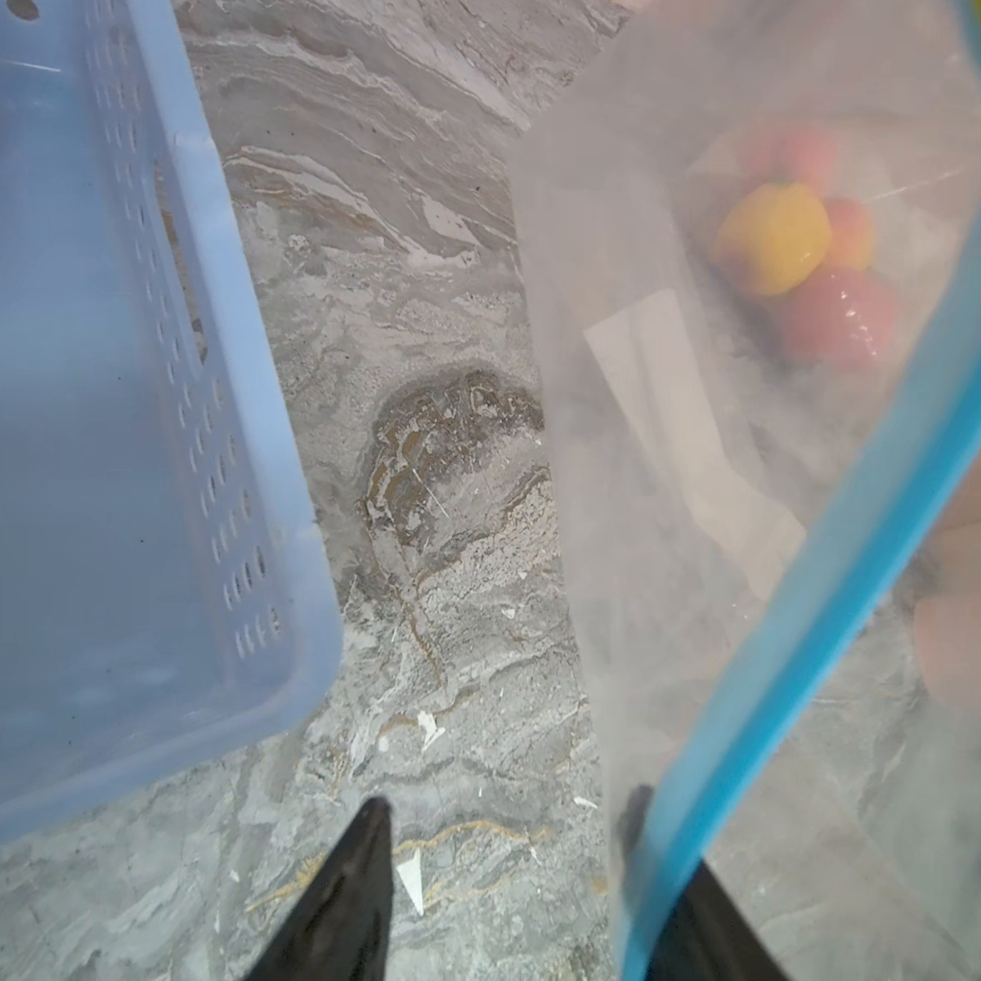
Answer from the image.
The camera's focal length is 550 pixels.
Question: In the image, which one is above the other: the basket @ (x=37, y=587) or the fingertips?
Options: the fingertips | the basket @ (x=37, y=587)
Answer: the basket @ (x=37, y=587)

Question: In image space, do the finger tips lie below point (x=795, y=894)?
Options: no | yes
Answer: no

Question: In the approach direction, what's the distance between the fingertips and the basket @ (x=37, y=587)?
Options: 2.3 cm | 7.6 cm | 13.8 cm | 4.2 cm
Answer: 7.6 cm

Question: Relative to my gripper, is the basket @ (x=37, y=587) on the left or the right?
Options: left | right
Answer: left

